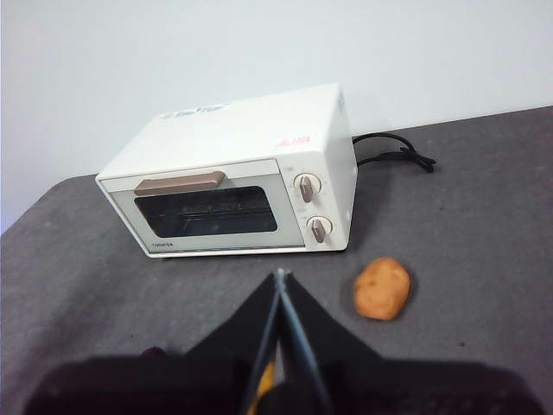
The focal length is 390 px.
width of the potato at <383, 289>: 70 millimeters.
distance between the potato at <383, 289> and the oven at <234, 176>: 243 millimeters.
